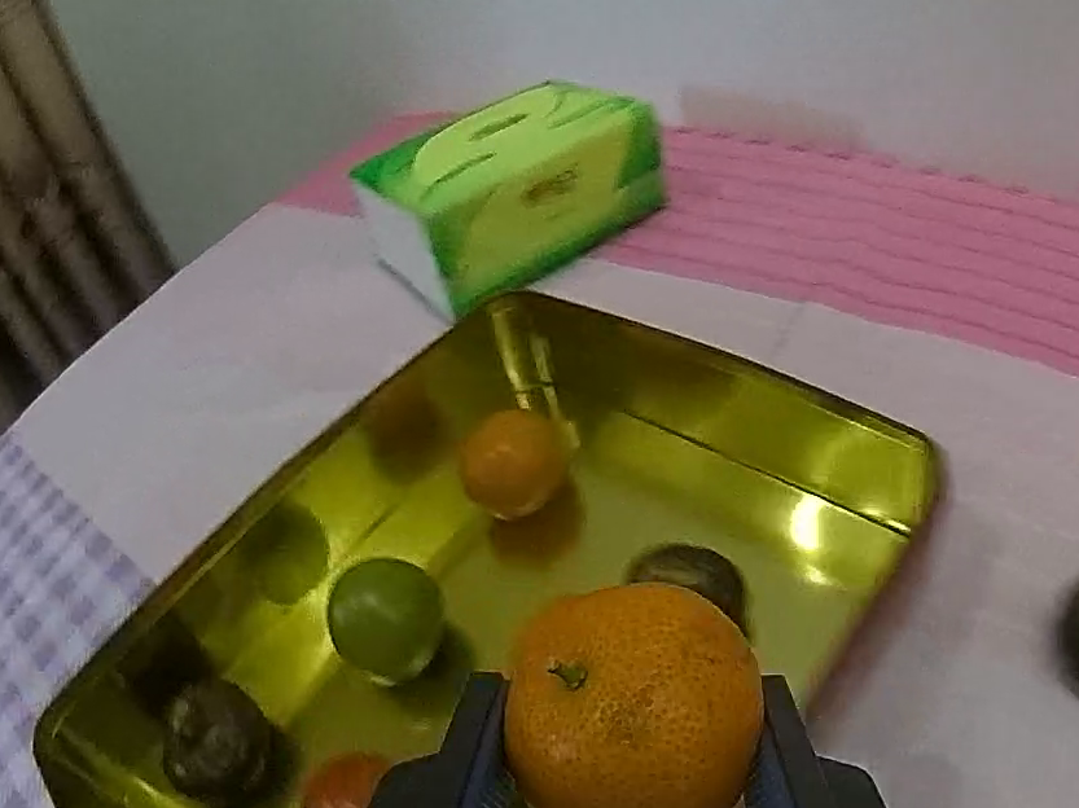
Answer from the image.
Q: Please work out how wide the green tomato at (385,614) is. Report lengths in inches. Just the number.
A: 1.4
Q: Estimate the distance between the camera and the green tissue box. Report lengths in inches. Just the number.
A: 13.6
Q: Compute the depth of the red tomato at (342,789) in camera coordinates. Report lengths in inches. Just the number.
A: 7.6
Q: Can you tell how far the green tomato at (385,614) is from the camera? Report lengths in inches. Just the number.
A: 9.0
